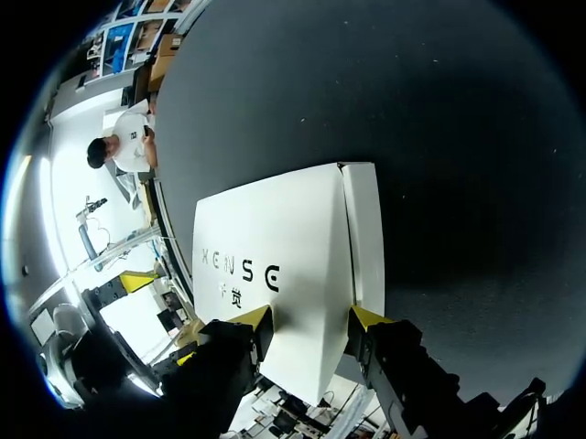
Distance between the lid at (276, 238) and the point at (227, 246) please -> 0.064 m
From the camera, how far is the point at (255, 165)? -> 0.178 m
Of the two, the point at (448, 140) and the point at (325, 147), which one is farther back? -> the point at (325, 147)
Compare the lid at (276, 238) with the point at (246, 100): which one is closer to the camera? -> the lid at (276, 238)
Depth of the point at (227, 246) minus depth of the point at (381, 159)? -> 0.047 m
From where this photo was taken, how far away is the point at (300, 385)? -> 0.101 m
